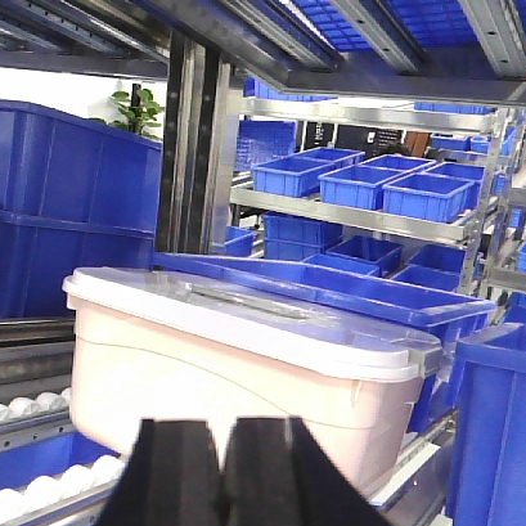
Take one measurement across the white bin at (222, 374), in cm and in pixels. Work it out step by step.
Physical size ≈ 28.5 cm
Edges: (75, 350), (412, 405)
Size in pixels = √((412 − 75)² + (405 − 350)²) = 341 px
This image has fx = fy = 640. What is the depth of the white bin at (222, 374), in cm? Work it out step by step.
Distance = focal length × physical size ÷ size in pixels = 640 × 28.5 ÷ 341 = 53.5 cm
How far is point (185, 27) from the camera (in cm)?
85.0
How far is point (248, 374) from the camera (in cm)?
46.4
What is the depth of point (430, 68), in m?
0.927
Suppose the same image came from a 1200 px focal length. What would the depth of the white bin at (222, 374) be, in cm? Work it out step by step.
Distance = focal length × physical size ÷ size in pixels = 1200 × 28.5 ÷ 341 = 100.3 cm
